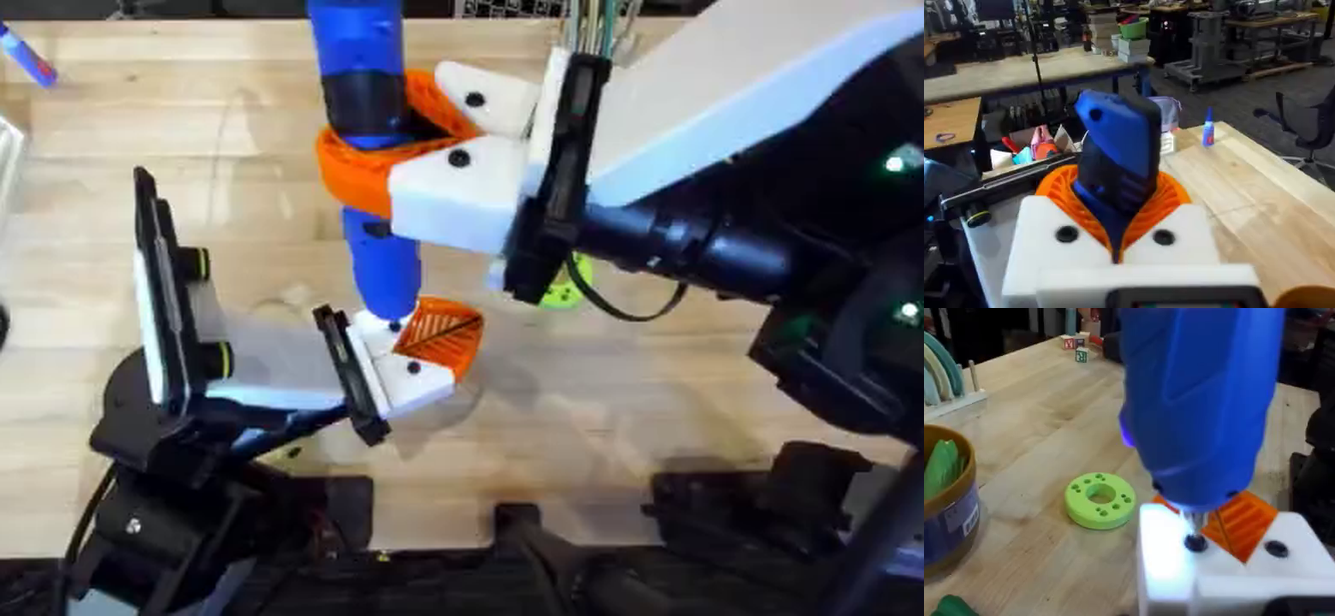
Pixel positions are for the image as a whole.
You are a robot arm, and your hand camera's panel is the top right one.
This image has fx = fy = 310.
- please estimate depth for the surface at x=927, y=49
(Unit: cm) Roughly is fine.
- 318 cm.
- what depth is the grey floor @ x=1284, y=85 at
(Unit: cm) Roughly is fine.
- 366 cm.
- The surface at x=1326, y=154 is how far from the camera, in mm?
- 2368 mm.
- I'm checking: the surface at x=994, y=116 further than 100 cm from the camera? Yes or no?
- Yes.
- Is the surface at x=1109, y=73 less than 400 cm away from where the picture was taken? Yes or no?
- Yes.
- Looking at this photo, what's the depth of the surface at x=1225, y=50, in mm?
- 4230 mm.
